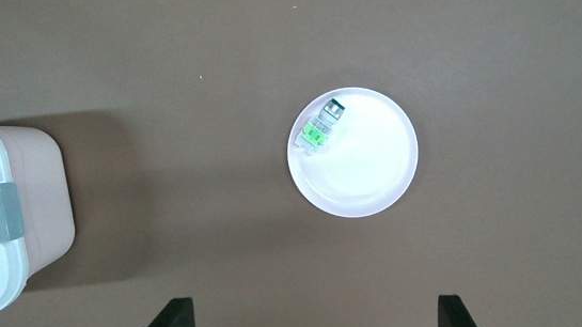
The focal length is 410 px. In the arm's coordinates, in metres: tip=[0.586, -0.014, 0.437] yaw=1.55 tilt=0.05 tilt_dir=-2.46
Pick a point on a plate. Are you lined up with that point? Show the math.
Plate: at (361, 170)
Going straight down, the gripper lands at: (343, 170)
Error right in the image ≈ 0.027 m
Error up in the image ≈ -0.001 m
Image right, in the arm's axes = (cos(yaw), sin(yaw)) = (cos(1.55), sin(1.55)) = (0.021, 1.000)
Image up, in the arm's axes = (-sin(yaw), cos(yaw)) = (-1.000, 0.021)
Move = error right × image right + error up × image up = 0.027 × (0.021, 1.000) + (-0.001) × (-1.000, 0.021) = (0.002, 0.027) m
Target = tip + move = (0.586, -0.014) + (0.002, 0.027) = (0.588, 0.013) m
Length of the move = √(0.002² + 0.027²) = 0.027 m
Lined up (within 0.02 m)? 0.027 ≥ 0.02, so no
